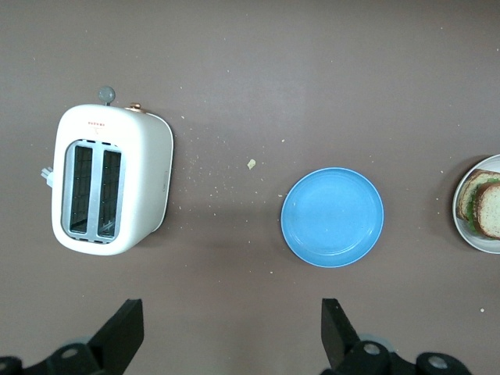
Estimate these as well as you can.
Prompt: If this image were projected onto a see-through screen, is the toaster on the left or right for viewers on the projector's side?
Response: left

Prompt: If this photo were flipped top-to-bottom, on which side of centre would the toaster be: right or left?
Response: left

